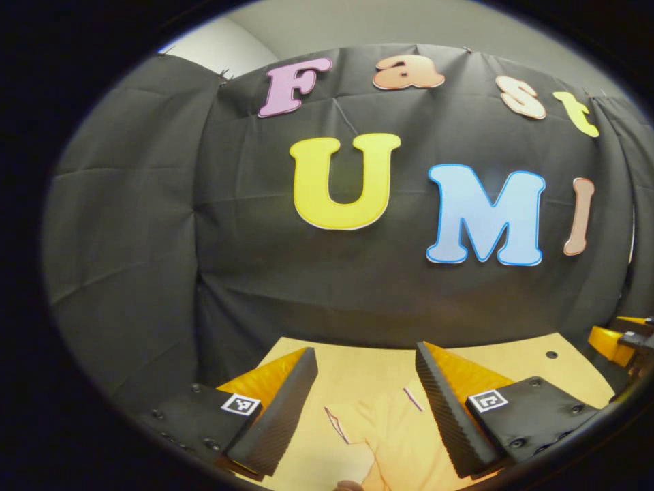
| the wooden table at column 365, row 372 range from camera | 553 millimetres |
| the spot at pixel column 417, row 254-the spot at pixel column 236, row 219 closer to camera | The spot at pixel column 417, row 254 |
| depth of the black cloth wall at column 337, row 286 | 667 millimetres |
| depth at the spot at pixel column 365, row 247 | 628 millimetres |
| estimated 3D distance, the wooden table at column 365, row 372 to the black cloth wall at column 337, row 286 | 320 millimetres |
